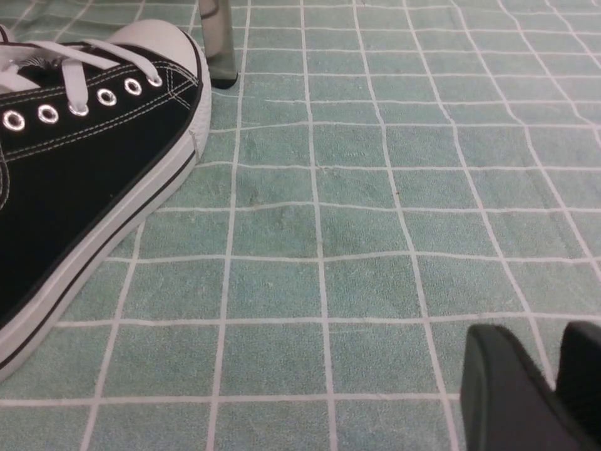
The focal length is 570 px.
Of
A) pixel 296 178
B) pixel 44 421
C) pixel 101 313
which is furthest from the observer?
pixel 296 178

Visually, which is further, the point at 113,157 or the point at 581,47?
the point at 581,47

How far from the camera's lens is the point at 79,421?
0.754 ft

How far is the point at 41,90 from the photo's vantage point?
0.284 meters

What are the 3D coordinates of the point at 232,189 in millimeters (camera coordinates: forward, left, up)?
(342, 41, 22)

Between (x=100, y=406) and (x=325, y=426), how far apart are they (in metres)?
0.093

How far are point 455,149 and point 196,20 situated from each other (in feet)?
0.913

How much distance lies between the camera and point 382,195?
0.340 metres

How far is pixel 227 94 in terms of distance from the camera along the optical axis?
42.8 cm

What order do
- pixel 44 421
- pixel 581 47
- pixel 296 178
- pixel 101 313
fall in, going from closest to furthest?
pixel 44 421, pixel 101 313, pixel 296 178, pixel 581 47

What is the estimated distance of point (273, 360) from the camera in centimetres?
25.3

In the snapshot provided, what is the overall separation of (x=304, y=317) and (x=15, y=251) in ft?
0.421

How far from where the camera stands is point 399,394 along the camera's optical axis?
240mm

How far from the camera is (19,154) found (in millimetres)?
261

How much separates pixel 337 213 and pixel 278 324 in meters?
0.086

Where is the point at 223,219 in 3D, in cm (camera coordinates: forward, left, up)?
(32.4, 4.4, 0.3)

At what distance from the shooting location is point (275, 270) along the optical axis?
0.960 feet

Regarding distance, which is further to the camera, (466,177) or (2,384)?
(466,177)

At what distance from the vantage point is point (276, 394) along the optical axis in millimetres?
239

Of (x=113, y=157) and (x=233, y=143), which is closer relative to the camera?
(x=113, y=157)

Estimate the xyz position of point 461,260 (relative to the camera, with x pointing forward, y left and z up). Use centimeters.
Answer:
(30.0, -8.5, -1.9)

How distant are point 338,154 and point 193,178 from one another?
0.094 meters

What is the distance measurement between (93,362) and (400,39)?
38.3cm
